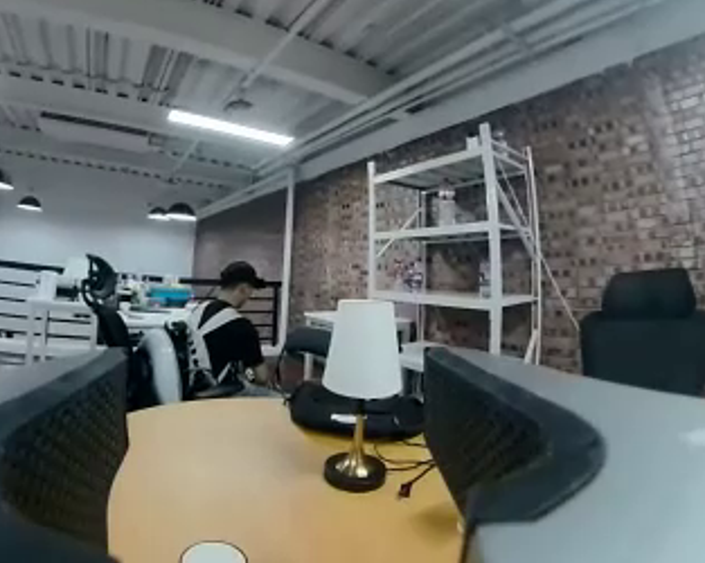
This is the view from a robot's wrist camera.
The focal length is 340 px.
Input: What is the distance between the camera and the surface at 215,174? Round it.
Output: 445 cm
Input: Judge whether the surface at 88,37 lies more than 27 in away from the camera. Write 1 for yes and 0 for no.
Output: 1
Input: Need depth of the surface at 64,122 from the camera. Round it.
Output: 252 cm
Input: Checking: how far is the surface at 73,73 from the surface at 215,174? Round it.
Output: 250 cm
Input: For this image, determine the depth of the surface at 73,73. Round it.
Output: 205 cm
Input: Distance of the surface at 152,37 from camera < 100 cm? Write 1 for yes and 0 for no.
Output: 0
